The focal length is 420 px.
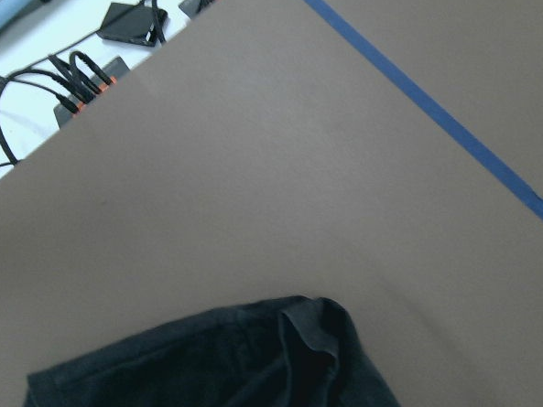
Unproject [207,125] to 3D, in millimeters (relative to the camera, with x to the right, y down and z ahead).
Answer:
(-47, -58, 314)

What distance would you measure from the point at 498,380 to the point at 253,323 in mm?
141

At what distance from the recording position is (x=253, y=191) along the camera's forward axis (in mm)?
292

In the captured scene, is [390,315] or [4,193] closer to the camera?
[390,315]

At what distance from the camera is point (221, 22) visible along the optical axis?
1.111 ft

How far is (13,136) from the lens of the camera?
18.98 inches

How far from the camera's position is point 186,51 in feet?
1.11

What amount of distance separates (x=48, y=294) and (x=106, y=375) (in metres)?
0.08

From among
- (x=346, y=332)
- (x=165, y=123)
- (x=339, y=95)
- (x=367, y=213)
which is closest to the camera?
(x=346, y=332)

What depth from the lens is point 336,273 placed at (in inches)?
10.40

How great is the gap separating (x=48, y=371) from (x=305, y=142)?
229 mm

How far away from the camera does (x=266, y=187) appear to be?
0.29 metres

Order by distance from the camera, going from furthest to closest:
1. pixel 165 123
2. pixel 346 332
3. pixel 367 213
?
1. pixel 165 123
2. pixel 367 213
3. pixel 346 332

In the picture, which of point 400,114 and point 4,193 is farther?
point 4,193

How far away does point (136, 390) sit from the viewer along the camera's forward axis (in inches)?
10.35

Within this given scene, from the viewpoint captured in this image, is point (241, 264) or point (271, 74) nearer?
point (241, 264)

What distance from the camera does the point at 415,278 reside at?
0.25 metres

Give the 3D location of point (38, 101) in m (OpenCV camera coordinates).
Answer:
(-0.268, -0.118, 0.488)

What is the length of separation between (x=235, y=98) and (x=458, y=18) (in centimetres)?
16.6

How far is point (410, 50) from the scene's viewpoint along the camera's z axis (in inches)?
11.69

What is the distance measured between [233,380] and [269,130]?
16.8 cm

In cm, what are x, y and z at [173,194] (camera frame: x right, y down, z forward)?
(-7.0, -0.7, 30.4)

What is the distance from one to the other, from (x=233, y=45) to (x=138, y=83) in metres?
0.08
